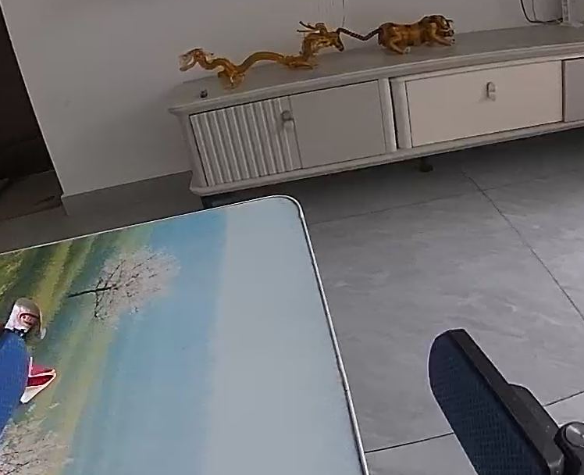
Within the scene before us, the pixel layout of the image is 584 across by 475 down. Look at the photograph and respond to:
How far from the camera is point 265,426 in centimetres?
30.5

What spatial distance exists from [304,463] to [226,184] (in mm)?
1230

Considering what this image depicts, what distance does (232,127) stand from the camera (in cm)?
135.0

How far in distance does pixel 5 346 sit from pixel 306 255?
382 mm

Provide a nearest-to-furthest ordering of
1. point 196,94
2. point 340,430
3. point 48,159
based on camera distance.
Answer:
point 340,430 < point 196,94 < point 48,159

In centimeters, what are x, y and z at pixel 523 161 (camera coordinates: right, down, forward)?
(81.7, -24.7, 153.0)

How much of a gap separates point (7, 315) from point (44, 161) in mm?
2123

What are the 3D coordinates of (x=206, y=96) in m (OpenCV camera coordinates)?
(-0.242, -0.405, 1.328)

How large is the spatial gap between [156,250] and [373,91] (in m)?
0.992

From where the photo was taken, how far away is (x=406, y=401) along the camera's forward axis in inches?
33.02

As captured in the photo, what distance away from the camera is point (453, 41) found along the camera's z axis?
1.426 metres

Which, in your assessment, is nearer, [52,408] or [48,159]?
[52,408]

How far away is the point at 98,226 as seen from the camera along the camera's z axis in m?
1.682

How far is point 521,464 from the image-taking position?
72 mm

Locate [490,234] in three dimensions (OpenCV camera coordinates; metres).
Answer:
(0.540, 0.001, 1.226)

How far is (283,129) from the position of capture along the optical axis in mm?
1365

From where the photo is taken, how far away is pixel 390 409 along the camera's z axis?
0.830 m

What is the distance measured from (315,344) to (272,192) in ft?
4.099

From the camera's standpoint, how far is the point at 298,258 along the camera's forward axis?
0.464 m

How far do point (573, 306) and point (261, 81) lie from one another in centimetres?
103.5

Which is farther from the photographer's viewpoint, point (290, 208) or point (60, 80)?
point (60, 80)

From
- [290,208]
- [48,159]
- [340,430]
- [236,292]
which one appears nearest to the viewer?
[340,430]

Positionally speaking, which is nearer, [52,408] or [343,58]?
[52,408]
